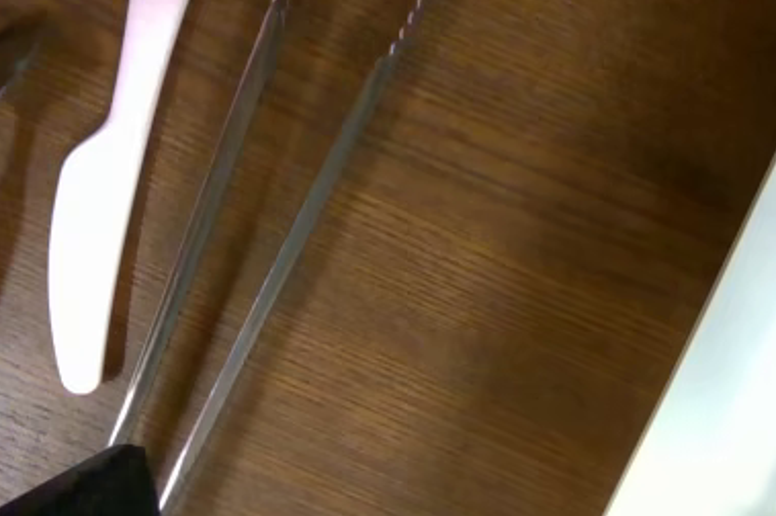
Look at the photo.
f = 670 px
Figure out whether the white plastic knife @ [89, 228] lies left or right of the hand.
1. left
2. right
1
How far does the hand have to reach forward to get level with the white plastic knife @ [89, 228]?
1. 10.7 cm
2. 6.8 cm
1
